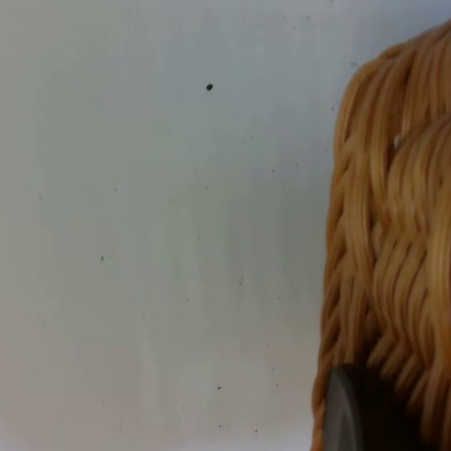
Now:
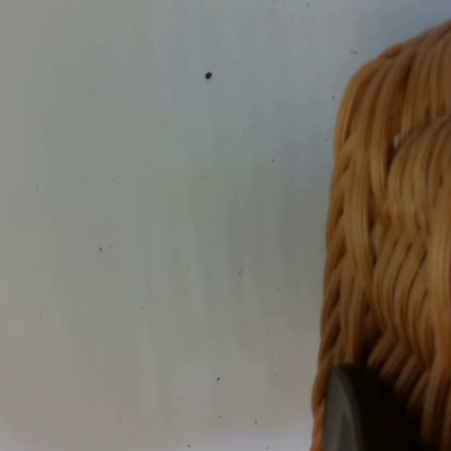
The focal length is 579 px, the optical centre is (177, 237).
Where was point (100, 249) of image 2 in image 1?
[102, 258]
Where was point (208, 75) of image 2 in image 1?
[210, 87]
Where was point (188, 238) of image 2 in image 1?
[188, 246]
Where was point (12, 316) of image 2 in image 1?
[14, 324]
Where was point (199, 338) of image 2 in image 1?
[199, 346]
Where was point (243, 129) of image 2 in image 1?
[243, 138]
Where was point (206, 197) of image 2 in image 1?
[206, 206]
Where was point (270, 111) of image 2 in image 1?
[270, 121]
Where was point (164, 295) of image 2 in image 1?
[165, 303]
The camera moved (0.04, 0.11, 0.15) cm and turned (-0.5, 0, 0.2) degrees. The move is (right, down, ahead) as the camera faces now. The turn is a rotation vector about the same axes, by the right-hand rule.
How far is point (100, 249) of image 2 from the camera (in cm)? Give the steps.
In image 1: (102, 258)
Lens distortion: small
Corrected for the turn = (102, 258) rotated by (0.5, 0, -0.2) degrees = (102, 253)
Disparity in y = 253 − 249 = 4 px, too small to triangulate
Estimated depth ≈ 20.3 cm
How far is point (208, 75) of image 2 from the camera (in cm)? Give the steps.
In image 1: (210, 87)
Lens distortion: small
Corrected for the turn = (210, 87) rotated by (0.5, 0, -0.2) degrees = (210, 81)
Disparity in y = 81 − 75 = 6 px, too small to triangulate
Estimated depth ≈ 21.4 cm
